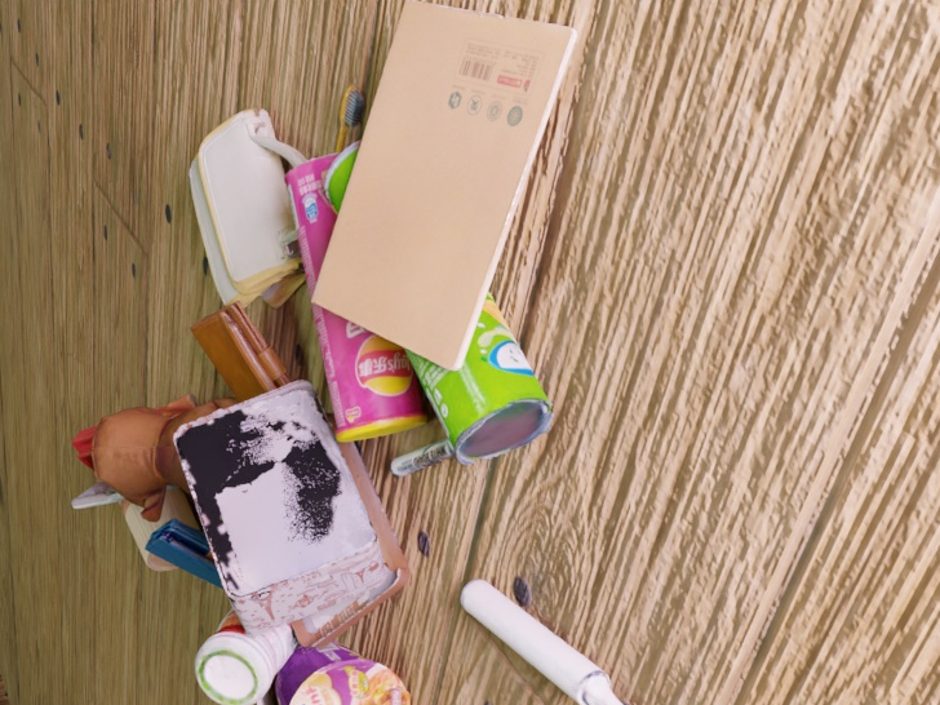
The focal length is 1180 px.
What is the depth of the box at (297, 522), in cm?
101.8
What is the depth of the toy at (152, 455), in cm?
125.9
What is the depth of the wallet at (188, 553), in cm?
128.1
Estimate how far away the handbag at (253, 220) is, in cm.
107.0
